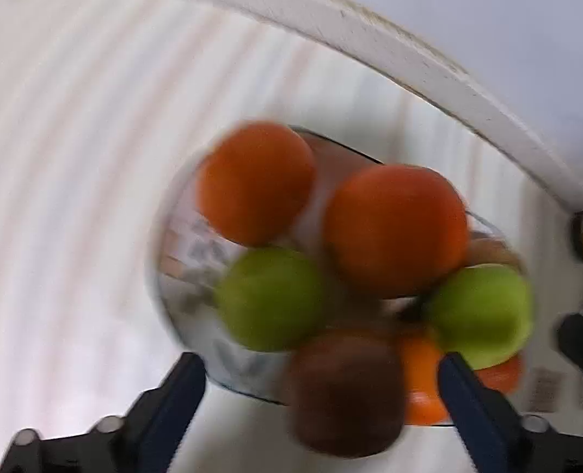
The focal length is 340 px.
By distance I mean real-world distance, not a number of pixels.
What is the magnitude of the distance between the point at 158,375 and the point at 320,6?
0.967ft

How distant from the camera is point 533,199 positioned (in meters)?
0.31

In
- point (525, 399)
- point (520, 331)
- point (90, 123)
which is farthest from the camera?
point (525, 399)

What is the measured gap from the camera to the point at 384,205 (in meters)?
0.17

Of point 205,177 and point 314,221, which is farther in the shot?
point 314,221

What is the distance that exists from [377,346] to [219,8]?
287 mm

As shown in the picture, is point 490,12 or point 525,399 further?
point 525,399

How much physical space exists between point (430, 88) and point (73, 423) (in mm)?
391

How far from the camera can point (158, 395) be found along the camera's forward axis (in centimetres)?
8.1

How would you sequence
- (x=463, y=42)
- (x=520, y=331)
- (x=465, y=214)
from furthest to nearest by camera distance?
(x=463, y=42) → (x=465, y=214) → (x=520, y=331)

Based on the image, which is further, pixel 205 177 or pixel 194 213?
pixel 194 213

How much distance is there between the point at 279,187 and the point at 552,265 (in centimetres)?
34.6

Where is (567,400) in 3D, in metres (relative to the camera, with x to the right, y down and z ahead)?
(0.361, 0.211, 0.286)

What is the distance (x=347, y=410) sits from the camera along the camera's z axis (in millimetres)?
131

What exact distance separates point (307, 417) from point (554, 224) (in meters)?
0.38

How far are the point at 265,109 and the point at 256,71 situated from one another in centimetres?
3.6

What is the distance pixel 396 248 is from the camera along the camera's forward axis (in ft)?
0.55

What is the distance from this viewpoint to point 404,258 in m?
0.17

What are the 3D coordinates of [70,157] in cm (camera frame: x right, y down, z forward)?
(-15.2, -5.6, 18.9)

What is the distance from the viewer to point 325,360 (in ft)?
0.46

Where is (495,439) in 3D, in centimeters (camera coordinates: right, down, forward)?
(4.9, 4.9, 5.9)

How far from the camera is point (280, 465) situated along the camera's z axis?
0.19m

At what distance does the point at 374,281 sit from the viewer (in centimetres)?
17.8
